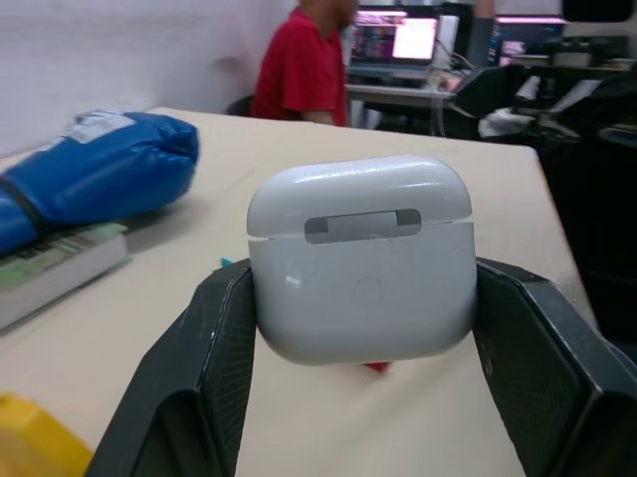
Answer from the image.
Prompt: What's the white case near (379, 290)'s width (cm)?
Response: 5.0cm

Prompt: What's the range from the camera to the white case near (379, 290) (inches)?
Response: 3.4in

